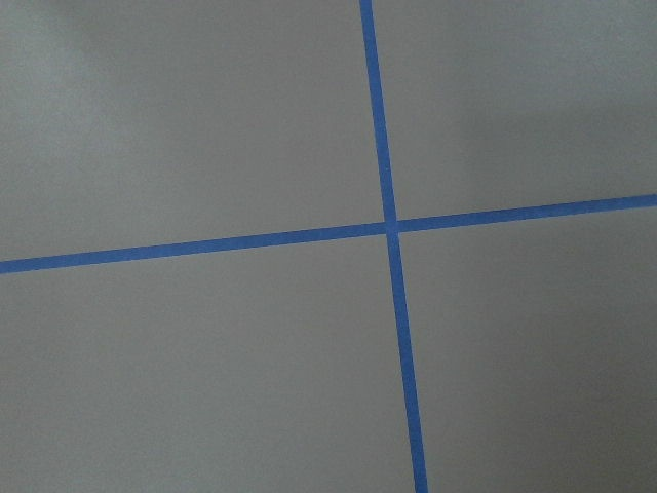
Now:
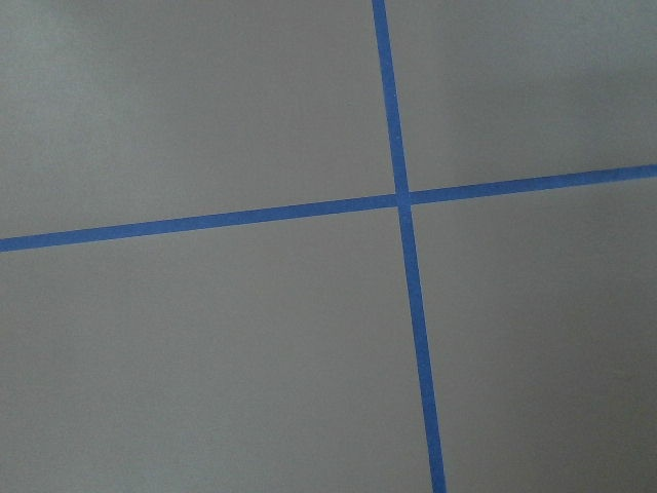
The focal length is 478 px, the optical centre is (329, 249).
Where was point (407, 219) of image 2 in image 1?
[394, 245]
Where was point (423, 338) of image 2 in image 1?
[409, 357]
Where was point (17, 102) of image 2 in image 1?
[25, 129]
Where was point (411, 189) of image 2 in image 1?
[399, 218]
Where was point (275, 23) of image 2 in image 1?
[273, 59]
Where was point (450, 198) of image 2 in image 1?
[435, 226]
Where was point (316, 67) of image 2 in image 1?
[311, 101]
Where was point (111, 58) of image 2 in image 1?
[116, 89]
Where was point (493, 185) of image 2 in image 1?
[475, 214]
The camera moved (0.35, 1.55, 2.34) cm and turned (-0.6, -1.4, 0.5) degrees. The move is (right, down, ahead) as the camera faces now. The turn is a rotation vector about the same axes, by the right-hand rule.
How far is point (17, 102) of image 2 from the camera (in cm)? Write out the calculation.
Same point in image 1: (25, 129)
Lens distortion: small
With the camera's turn undone = (25, 129) rotated by (0.6, 1.4, -0.5) degrees = (39, 128)
Disparity in y = 128 - 102 = 26 px
Pixels from centre = 128 - 249 = -121 px
Depth = (focal length × move down - pixels from centre × move ahead) / disparity = (478 × 1.55 - (-121) × 2.34) / 26 = (740.9 - (-283.14)) / 26 = 1024.04 / 26 = 39.4 cm
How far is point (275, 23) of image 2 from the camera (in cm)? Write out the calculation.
Same point in image 1: (273, 59)
Lens distortion: small
With the camera's turn undone = (273, 59) rotated by (0.6, 1.4, -0.5) degrees = (283, 54)
Disparity in y = 54 - 23 = 31 px
Pixels from centre = 54 - 249 = -195 px
Depth = (focal length × move down - pixels from centre × move ahead) / disparity = (478 × 1.55 - (-195) × 2.34) / 31 = (740.9 - (-456.3)) / 31 = 1197.2 / 31 = 38.6 cm
